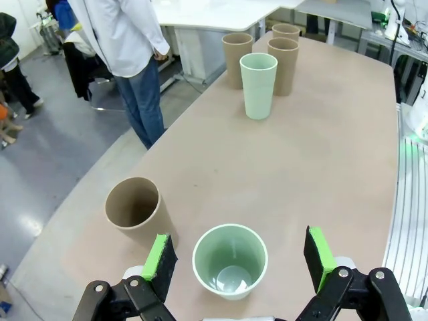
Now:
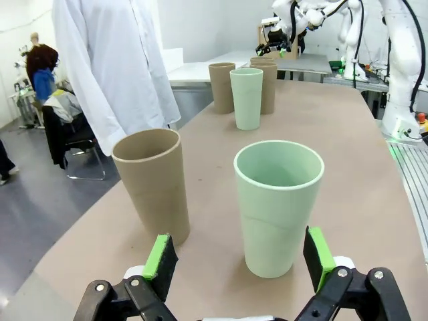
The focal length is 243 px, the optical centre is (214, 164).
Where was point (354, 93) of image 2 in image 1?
[385, 73]
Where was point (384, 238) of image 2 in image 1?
hidden
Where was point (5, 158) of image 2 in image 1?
[29, 92]
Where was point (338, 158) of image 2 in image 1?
[337, 177]
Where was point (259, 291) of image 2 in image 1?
[218, 310]
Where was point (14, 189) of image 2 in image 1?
[39, 122]
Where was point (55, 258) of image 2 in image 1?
[72, 252]
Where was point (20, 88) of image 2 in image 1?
[42, 18]
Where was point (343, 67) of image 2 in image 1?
[386, 21]
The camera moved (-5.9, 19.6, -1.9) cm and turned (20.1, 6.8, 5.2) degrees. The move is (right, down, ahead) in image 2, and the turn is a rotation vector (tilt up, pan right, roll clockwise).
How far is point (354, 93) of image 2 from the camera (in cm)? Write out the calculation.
Same point in image 1: (385, 73)
Lens distortion: too large to triangulate
Depth by eye ≈ 92.2 cm
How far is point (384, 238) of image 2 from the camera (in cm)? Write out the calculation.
Same point in image 1: hidden, so can't triangulate
Depth by eye ≈ 30.5 cm
